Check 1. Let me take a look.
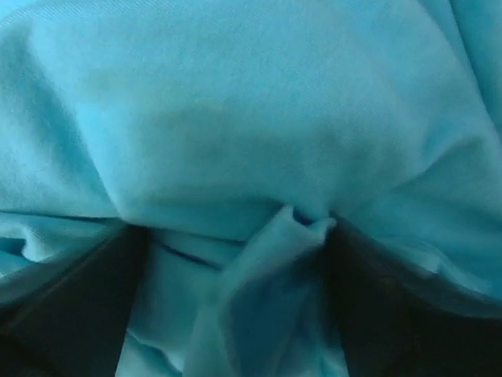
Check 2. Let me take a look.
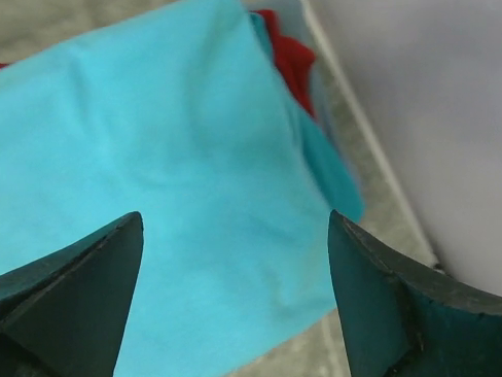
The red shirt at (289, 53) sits 26 centimetres from the camera.
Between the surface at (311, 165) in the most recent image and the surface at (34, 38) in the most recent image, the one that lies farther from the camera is the surface at (34, 38) in the most recent image.
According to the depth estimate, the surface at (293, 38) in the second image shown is 27 centimetres from the camera.
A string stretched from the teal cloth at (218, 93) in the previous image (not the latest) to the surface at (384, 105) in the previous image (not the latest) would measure 5 centimetres.
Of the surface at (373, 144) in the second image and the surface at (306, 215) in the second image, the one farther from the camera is the surface at (373, 144) in the second image.
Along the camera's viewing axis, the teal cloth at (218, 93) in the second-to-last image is 11 centimetres out.
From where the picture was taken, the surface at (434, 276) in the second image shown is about 9 centimetres away.
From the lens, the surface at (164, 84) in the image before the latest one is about 11 centimetres away.
